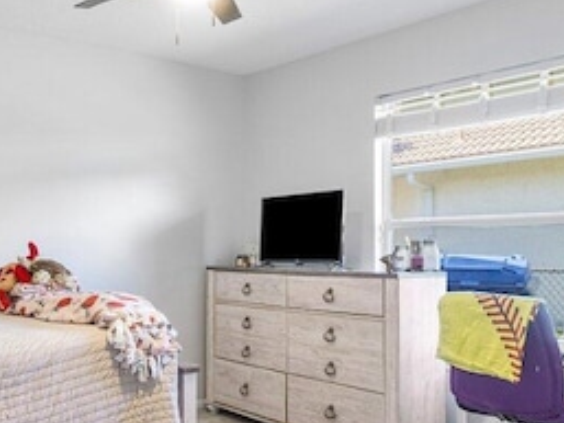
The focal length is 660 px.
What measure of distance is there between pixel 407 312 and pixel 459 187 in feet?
2.86

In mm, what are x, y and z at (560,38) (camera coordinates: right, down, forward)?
(1275, -806, 3555)

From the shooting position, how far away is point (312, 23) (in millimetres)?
3960

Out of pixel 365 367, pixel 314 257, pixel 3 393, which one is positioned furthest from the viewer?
pixel 314 257

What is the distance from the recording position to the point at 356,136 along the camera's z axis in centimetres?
435

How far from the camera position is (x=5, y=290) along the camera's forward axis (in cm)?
321

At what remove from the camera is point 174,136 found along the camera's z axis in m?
4.59

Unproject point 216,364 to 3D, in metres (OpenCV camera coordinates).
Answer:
(-0.46, 1.05, 4.45)

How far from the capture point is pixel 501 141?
3811 mm

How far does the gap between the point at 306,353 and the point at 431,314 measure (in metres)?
0.71

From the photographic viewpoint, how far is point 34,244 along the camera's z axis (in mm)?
3679

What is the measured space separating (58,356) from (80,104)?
223 cm

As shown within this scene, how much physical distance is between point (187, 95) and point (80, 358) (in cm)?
272

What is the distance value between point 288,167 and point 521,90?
155 centimetres

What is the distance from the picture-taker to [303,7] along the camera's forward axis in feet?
12.1

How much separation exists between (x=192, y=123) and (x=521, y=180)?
2.13 metres

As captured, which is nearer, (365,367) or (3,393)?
(3,393)

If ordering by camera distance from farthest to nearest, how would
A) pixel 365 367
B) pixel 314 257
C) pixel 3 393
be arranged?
pixel 314 257 > pixel 365 367 > pixel 3 393

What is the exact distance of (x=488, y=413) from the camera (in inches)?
111

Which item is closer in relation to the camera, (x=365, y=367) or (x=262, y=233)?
(x=365, y=367)

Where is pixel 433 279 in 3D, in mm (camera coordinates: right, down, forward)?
(760, 369, 3684)

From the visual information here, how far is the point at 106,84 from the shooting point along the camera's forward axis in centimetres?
421
